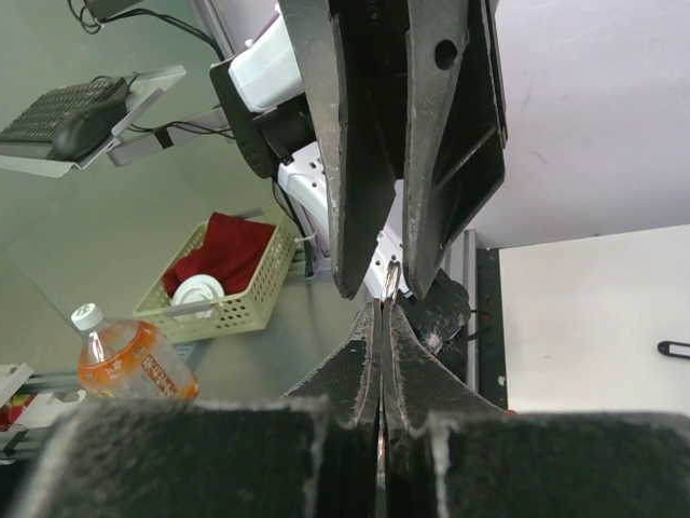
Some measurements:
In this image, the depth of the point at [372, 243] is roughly 18cm.
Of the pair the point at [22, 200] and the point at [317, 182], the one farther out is the point at [22, 200].
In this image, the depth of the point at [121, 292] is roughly 125cm.
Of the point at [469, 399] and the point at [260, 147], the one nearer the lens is the point at [469, 399].
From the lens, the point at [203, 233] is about 99cm away.
